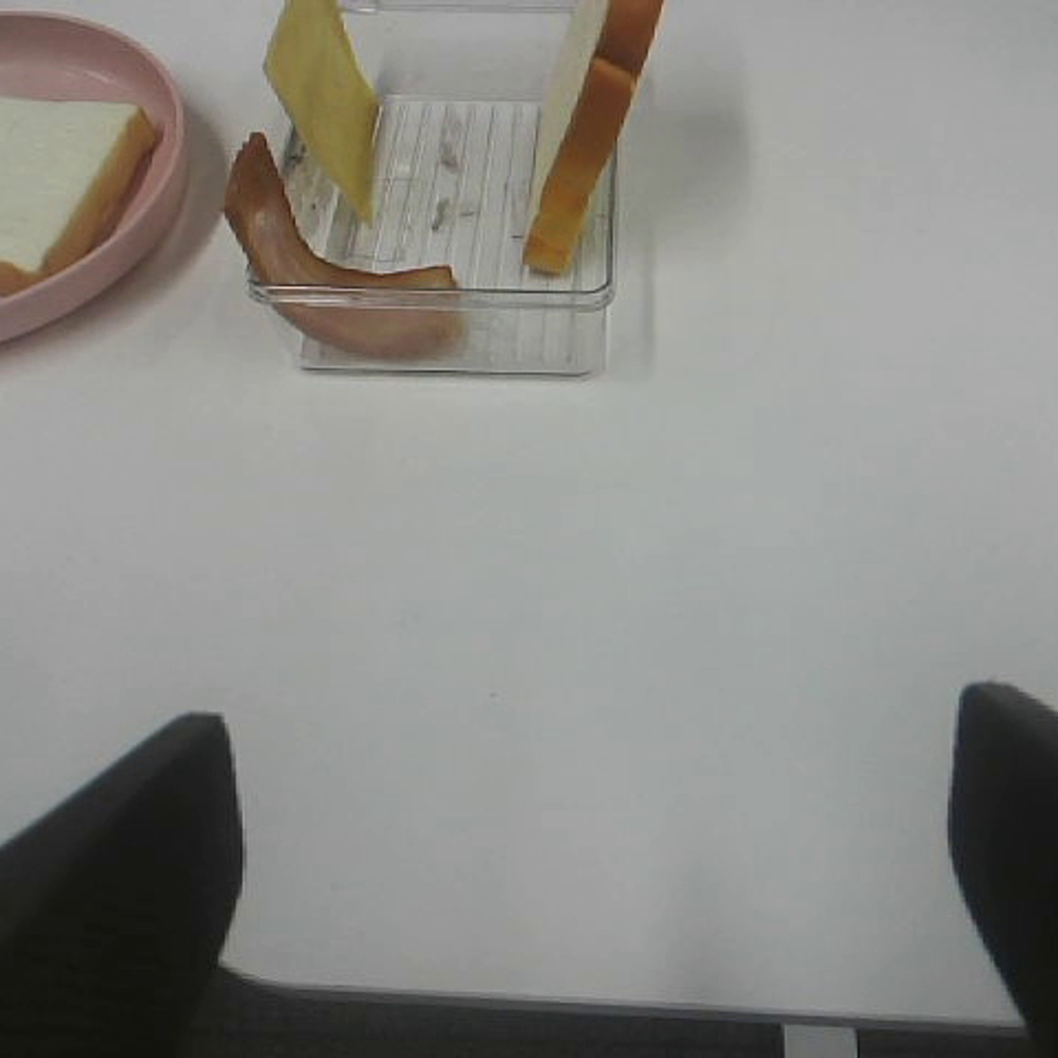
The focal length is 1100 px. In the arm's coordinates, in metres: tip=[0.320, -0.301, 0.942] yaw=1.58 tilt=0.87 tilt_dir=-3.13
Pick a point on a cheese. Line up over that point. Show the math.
Cheese: pixel (325, 93)
Going straight down, the gripper lands at: (566, 973)
Gap right in the picture ≈ -0.099 m
Gap up in the picture ≈ 0.339 m
Picture right, in the arm's axes = (cos(yaw), sin(yaw)) = (cos(1.58), sin(1.58)) = (-0.009, 1.000)
Picture up, in the arm's axes = (-sin(yaw), cos(yaw)) = (-1.000, -0.009)
Move = gap right × picture right + gap up × picture up = -0.099 × (-0.009, 1.000) + 0.339 × (-1.000, -0.009) = (-0.338, -0.102) m
New position = tip + move = (0.320, -0.301) + (-0.338, -0.102) = (-0.018, -0.403) m
Distance to move = √((-0.338)² + (-0.102)²) = 0.353 m
Lined up to begin with (within 0.02 m)? 0.353 ≥ 0.02, so no
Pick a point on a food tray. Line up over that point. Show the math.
Food tray: pixel (457, 137)
Going straight down, the gripper lands at: (566, 973)
Gap right in the picture ≈ -0.049 m
Gap up in the picture ≈ 0.360 m
Picture right, in the arm's axes = (cos(yaw), sin(yaw)) = (cos(1.58), sin(1.58)) = (-0.009, 1.000)
Picture up, in the arm's axes = (-sin(yaw), cos(yaw)) = (-1.000, -0.009)
Move = gap right × picture right + gap up × picture up = -0.049 × (-0.009, 1.000) + 0.360 × (-1.000, -0.009) = (-0.360, -0.052) m
New position = tip + move = (0.320, -0.301) + (-0.360, -0.052) = (-0.040, -0.353) m
Distance to move = √((-0.360)² + (-0.052)²) = 0.364 m
Lined up to begin with (within 0.02 m)? 0.364 ≥ 0.02, so no
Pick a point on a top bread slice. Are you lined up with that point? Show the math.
Top bread slice: pixel (556, 208)
Going straight down, the gripper lands at: (566, 973)
Gap right in the picture ≈ -0.002 m
Gap up in the picture ≈ 0.274 m
Picture right, in the arm's axes = (cos(yaw), sin(yaw)) = (cos(1.58), sin(1.58)) = (-0.009, 1.000)
Picture up, in the arm's axes = (-sin(yaw), cos(yaw)) = (-1.000, -0.009)
Move = gap right × picture right + gap up × picture up = -0.002 × (-0.009, 1.000) + 0.274 × (-1.000, -0.009) = (-0.274, -0.004) m
New position = tip + move = (0.320, -0.301) + (-0.274, -0.004) = (0.046, -0.305) m
Distance to move = √((-0.274)² + (-0.004)²) = 0.274 m
Lined up (within 0.02 m)? 0.274 ≥ 0.02, so no
